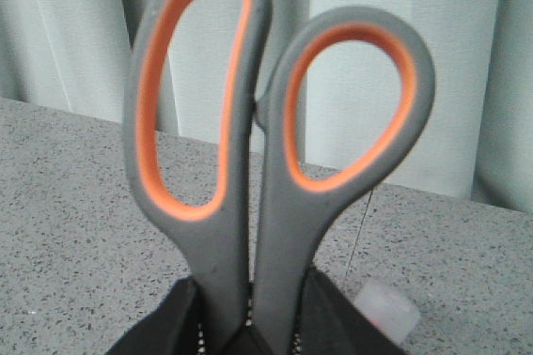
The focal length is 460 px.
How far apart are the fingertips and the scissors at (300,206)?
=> 34 millimetres.
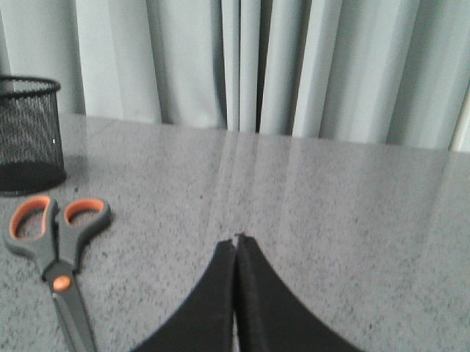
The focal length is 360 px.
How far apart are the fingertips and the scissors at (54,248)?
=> 195 millimetres.
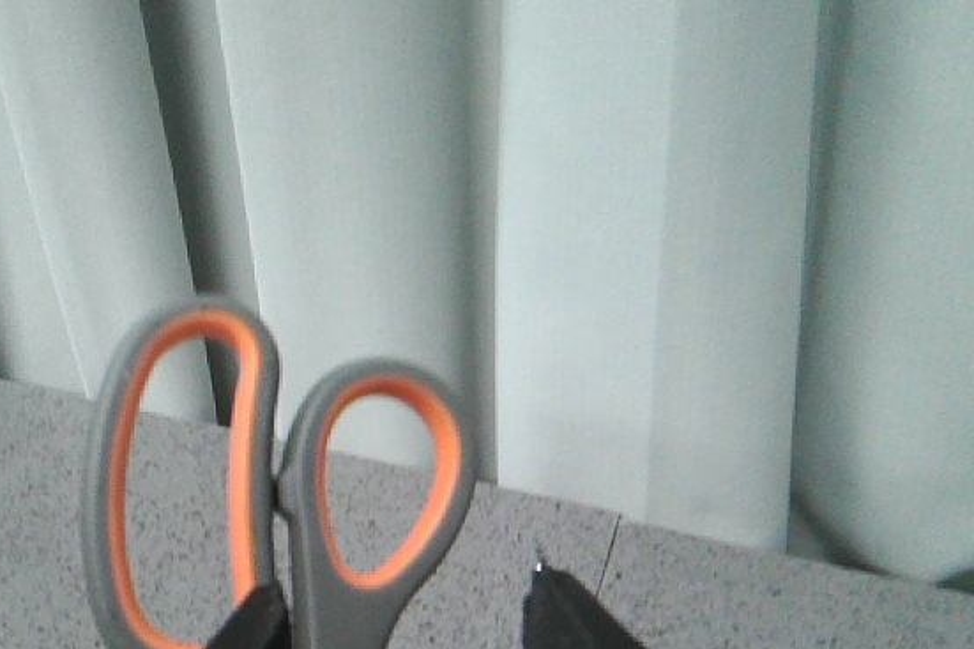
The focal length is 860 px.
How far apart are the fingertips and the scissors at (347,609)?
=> 49 millimetres.
